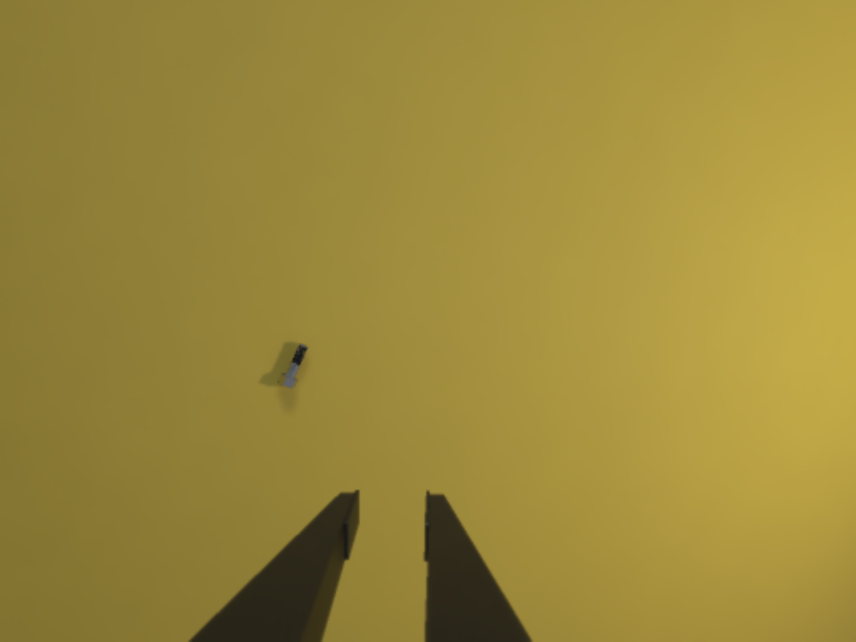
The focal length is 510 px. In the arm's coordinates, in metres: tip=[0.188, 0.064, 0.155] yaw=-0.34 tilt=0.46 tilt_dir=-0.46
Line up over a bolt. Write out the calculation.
Bolt: at (293, 368)
Where the gripper would land: (286, 358)
Gap right in the picture ≈ 0.001 m
Gap up in the picture ≈ -0.004 m
Picture right, in the arm's axes = (cos(yaw), sin(yaw)) = (cos(-0.34), sin(-0.34)) = (0.943, -0.333)
Picture up, in the arm's axes = (-sin(yaw), cos(yaw)) = (0.333, 0.943)
Move = gap right × picture right + gap up × picture up = 0.001 × (0.943, -0.333) + (-0.004) × (0.333, 0.943) = (0.000, -0.004) m
Target = tip + move = (0.188, 0.064) + (0.000, -0.004) = (0.188, 0.060) m
Distance to move = √(0.000² + (-0.004)²) = 0.004 m
Lined up before the move (within 0.02 m)? 0.004 < 0.02, so yes
